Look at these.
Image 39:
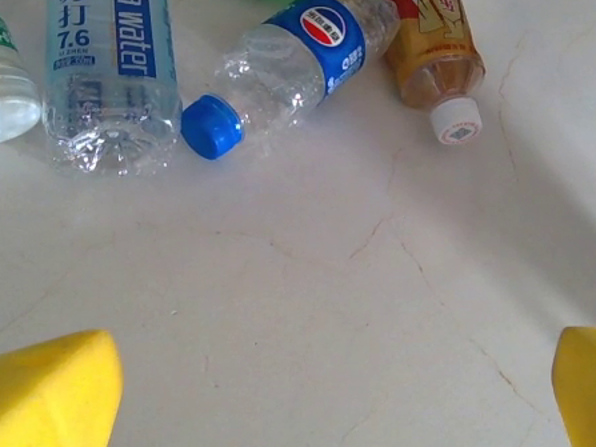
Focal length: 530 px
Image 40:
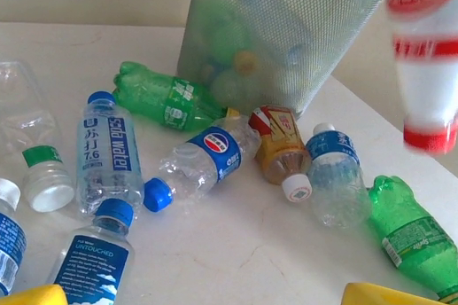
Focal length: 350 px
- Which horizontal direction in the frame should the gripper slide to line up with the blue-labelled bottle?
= left
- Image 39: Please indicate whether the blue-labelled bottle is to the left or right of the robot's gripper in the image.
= left
